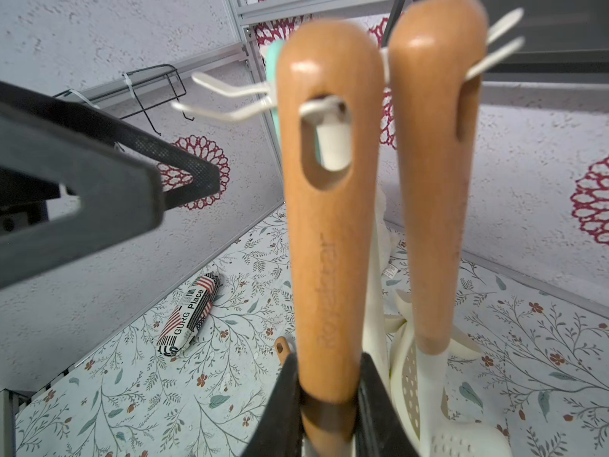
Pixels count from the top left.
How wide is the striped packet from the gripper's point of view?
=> 5.9 cm
